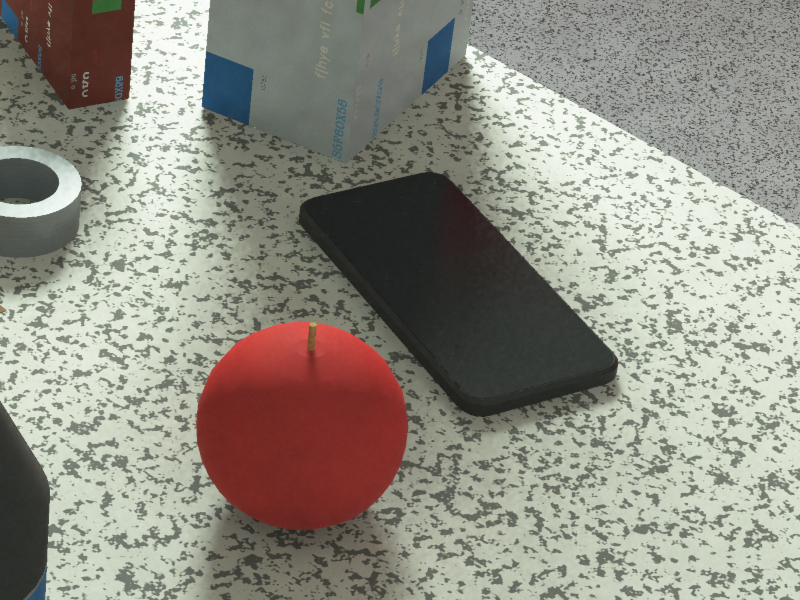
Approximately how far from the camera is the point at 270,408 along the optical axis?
102.8 centimetres

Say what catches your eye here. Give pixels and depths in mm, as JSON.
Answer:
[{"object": "phone", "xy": [457, 294], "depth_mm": 1178}]

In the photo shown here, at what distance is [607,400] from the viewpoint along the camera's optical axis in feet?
3.764

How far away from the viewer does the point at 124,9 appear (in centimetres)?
125.1

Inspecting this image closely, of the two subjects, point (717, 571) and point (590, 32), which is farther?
point (590, 32)

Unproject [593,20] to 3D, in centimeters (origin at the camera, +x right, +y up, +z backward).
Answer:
(19.8, 28.6, -313.6)

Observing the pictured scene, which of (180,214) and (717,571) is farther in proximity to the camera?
(180,214)

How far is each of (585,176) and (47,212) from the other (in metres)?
0.232

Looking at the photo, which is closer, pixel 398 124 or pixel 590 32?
pixel 398 124

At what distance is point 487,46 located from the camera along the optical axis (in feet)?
10.081

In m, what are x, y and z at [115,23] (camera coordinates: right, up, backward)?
(-0.116, 0.113, -1.253)

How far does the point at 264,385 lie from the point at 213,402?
2.2 centimetres

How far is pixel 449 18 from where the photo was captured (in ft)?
4.268

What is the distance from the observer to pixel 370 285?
1.177 m

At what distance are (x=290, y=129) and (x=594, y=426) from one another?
0.686ft

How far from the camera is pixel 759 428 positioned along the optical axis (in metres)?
1.143

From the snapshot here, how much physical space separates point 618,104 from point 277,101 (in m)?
1.776

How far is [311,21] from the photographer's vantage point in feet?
4.032
